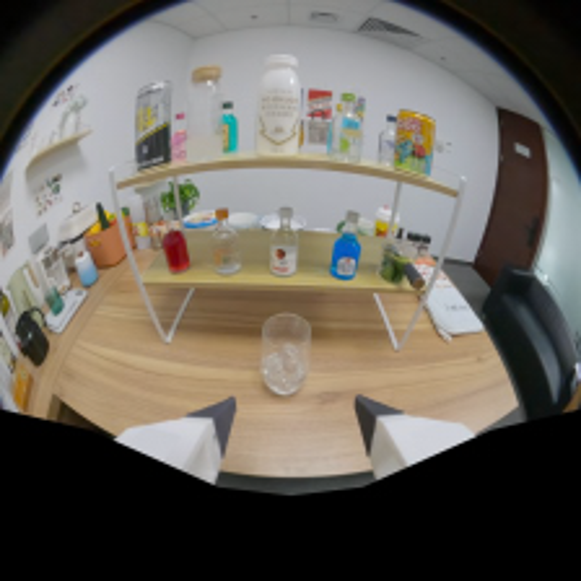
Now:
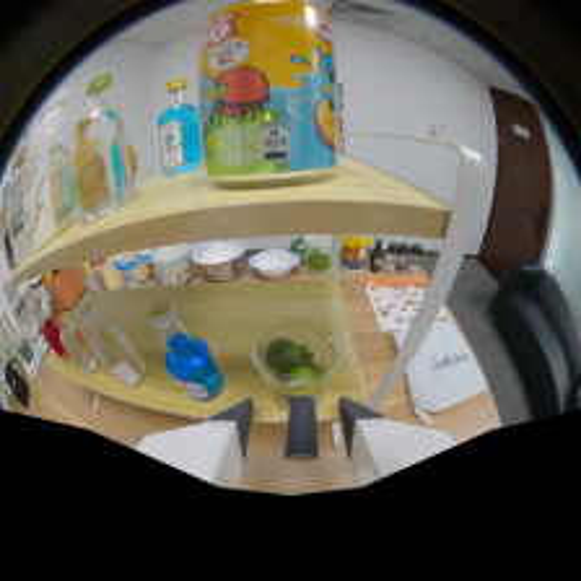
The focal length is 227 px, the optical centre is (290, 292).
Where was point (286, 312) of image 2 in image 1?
[370, 247]
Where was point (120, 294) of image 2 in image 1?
hidden
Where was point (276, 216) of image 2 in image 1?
[426, 182]
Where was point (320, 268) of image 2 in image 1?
hidden
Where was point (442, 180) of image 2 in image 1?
hidden
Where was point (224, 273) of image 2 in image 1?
hidden
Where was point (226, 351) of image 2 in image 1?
hidden
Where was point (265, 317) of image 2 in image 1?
hidden
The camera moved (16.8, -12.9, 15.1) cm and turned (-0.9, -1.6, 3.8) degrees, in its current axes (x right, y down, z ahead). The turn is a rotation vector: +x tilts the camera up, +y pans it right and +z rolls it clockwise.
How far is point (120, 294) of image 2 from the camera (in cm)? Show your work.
In image 1: hidden, so can't triangulate
Depth ≈ 30.8 cm
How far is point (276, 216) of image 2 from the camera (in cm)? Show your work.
In image 1: (426, 182)
Lens distortion: too large to triangulate
Depth ≈ 6.0 cm
